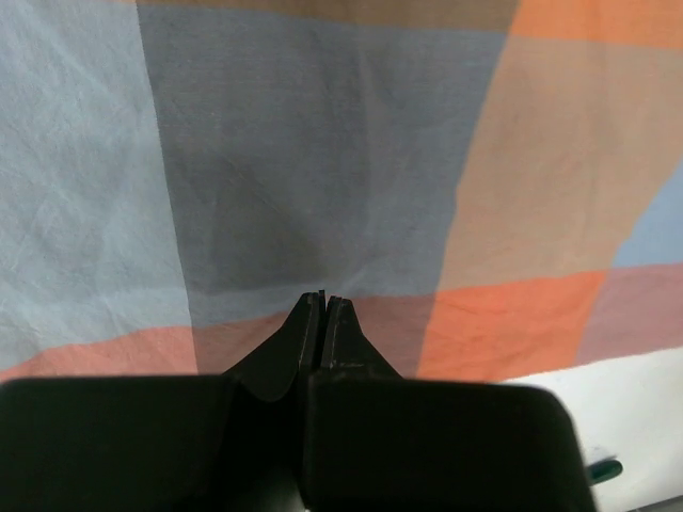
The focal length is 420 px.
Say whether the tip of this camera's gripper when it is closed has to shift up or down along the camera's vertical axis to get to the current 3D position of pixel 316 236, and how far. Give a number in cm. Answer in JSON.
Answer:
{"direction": "up", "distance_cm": 2.5}

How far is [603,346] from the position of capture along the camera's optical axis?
0.834ft

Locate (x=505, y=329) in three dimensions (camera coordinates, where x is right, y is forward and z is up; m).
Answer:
(0.083, 0.211, -0.035)

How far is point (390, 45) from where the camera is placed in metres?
0.122

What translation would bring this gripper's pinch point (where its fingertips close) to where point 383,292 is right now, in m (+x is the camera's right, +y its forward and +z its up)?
(0.024, 0.027, 0.003)

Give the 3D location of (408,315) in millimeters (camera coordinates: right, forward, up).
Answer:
(30, 188, -25)

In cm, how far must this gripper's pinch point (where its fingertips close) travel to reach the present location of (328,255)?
2.0

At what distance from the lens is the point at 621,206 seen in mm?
185

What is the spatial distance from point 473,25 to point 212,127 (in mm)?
84

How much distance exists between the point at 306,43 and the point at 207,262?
7.7cm

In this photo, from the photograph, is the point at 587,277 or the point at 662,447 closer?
the point at 587,277

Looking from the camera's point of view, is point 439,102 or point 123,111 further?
point 439,102

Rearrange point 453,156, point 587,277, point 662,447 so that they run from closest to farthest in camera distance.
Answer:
point 453,156
point 587,277
point 662,447

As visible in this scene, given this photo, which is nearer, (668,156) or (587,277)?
(668,156)

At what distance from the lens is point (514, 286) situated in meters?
0.197

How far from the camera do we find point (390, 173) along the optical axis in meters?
0.146

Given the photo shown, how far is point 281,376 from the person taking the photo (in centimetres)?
7.9

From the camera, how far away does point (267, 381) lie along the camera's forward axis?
76mm

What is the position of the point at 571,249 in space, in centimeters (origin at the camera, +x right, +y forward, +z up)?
(10.6, 19.2, 0.5)

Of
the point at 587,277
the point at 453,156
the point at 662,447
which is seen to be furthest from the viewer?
the point at 662,447

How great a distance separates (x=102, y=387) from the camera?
34 mm

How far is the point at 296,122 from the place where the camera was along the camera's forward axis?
12.6 centimetres

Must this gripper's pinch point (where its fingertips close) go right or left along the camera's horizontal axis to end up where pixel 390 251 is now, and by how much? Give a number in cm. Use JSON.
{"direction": "right", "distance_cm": 2.5}

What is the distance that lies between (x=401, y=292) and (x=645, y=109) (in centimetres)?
11.7

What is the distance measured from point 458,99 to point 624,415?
327 millimetres

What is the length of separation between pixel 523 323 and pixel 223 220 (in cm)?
15.9

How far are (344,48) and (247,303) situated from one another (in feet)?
0.308
